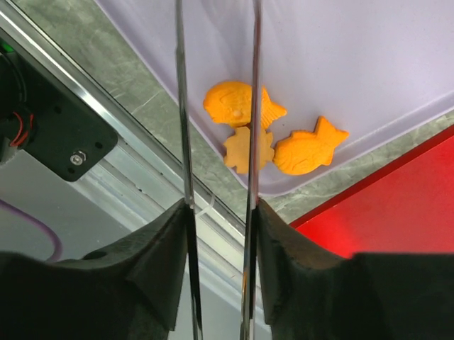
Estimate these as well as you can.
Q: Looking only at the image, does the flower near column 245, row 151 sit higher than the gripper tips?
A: Yes
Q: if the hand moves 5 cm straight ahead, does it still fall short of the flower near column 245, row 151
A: Yes
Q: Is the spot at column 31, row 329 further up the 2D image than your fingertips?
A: No
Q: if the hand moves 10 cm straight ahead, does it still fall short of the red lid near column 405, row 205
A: No
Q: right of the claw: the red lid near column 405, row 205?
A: Yes
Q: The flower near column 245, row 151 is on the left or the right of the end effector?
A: Right
